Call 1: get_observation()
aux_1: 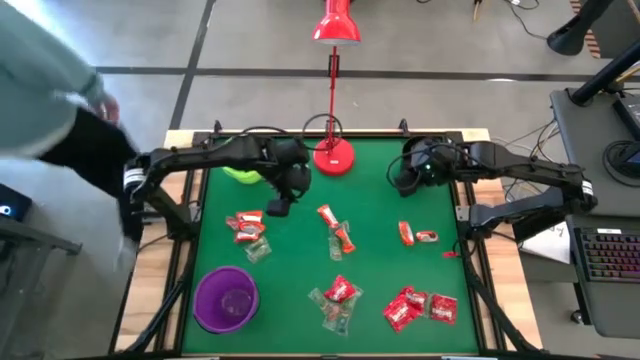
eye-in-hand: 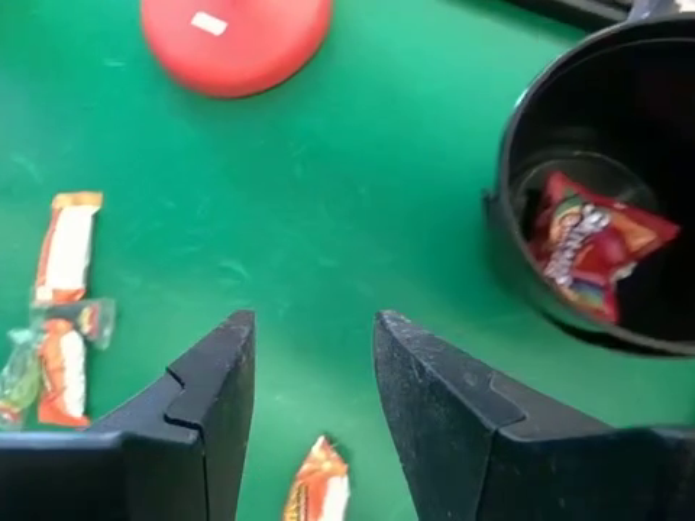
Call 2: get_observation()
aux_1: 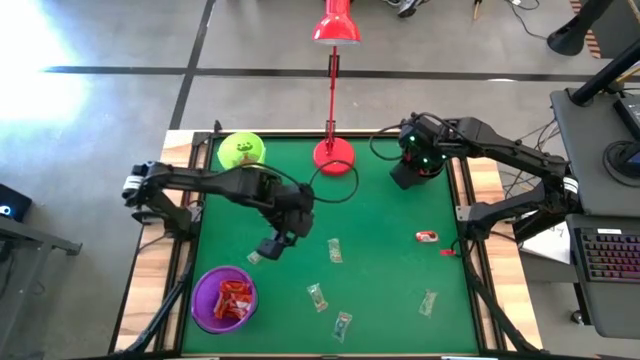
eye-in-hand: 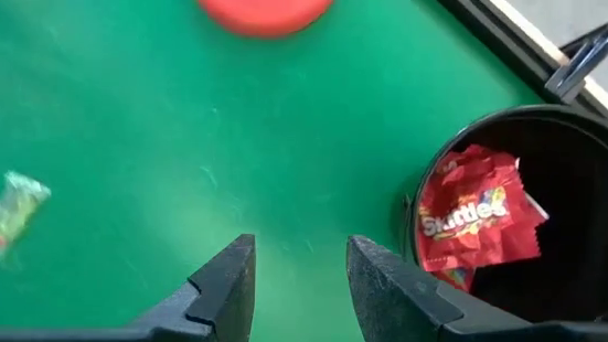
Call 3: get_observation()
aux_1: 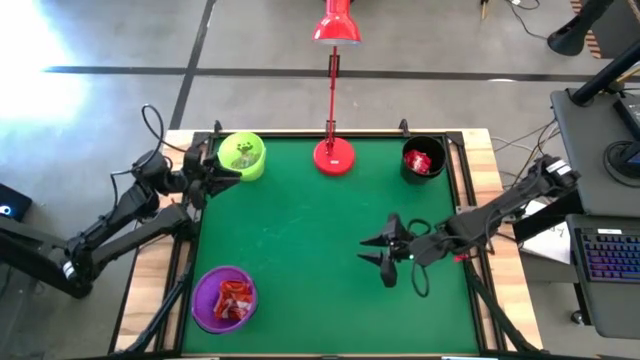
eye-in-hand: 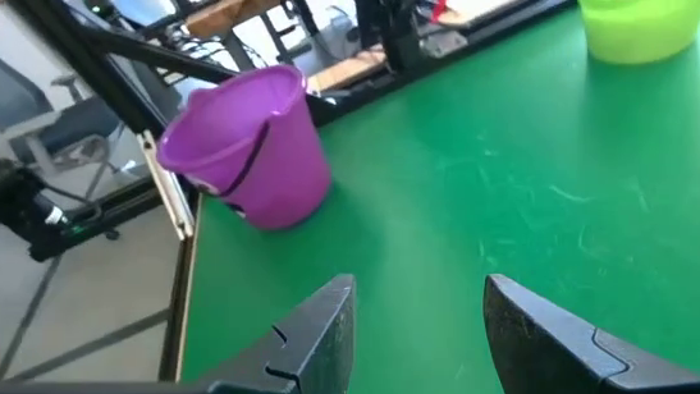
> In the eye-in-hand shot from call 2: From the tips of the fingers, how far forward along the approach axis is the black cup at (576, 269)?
11.6 cm
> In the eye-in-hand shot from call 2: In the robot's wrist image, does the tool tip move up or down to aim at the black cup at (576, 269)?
down
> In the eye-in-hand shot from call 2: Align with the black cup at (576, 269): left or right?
right
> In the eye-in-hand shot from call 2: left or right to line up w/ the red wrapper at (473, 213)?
right
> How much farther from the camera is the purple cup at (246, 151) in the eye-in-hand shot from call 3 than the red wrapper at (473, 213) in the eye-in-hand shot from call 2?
12.0 cm
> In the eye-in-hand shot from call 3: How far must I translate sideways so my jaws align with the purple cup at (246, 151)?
14.1 cm to the left
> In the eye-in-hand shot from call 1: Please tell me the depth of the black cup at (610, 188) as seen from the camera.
30.0 cm
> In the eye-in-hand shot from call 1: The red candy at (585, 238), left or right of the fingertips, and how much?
16.8 cm to the right
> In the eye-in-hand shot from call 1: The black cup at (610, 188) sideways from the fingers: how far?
20.0 cm to the right
